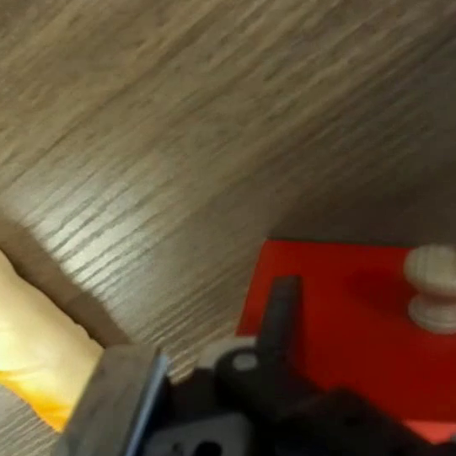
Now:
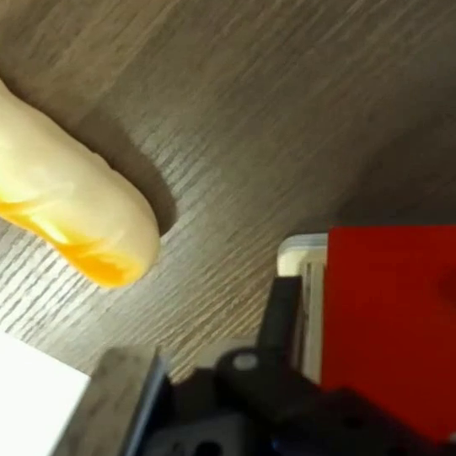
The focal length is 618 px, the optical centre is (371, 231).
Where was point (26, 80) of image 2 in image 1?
[32, 265]
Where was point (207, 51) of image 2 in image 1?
[187, 262]
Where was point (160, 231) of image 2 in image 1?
hidden
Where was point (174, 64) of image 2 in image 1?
[159, 268]
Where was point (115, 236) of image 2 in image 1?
hidden
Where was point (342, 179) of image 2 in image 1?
hidden
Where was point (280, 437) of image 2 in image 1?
on the gripper
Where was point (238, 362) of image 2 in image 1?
on the gripper
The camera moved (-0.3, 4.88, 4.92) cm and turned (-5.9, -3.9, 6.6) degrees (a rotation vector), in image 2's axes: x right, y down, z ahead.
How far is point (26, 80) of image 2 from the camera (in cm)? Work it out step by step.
In image 1: (32, 265)
Lens distortion: small
Without the rotation = (32, 265) rotated by (5.9, 3.9, -6.6) degrees = (88, 236)
Disparity in y = 236 − 80 = 156 px
Pixels from centre = 236 − 231 = 5 px
Depth = (focal length × move down − pixels from centre × move ahead) / disparity = (618 × 4.88 − 5 × 4.92) / 156 = (3015.84 − 24.6) / 156 = 2991.24 / 156 = 19.2 cm
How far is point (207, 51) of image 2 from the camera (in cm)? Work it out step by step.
In image 1: (187, 262)
Lens distortion: small
Without the rotation = (187, 262) rotated by (5.9, 3.9, -6.6) degrees = (233, 217)
Disparity in y = 217 − 51 = 166 px
Pixels from centre = 217 − 231 = -14 px
Depth = (focal length × move down − pixels from centre × move ahead) / disparity = (618 × 4.88 − (-14) × 4.92) / 166 = (3015.84 − (-68.88)) / 166 = 3084.72 / 166 = 18.6 cm
